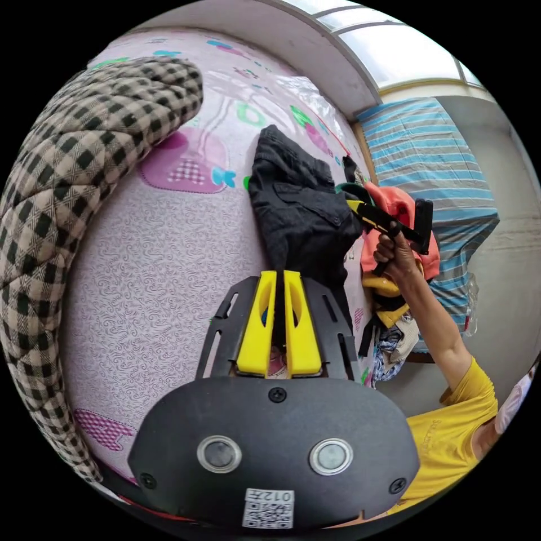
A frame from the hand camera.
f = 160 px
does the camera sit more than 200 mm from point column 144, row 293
No

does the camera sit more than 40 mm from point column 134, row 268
Yes

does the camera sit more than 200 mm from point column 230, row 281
No

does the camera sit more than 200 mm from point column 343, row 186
Yes

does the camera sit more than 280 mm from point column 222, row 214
No

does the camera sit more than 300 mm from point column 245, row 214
No

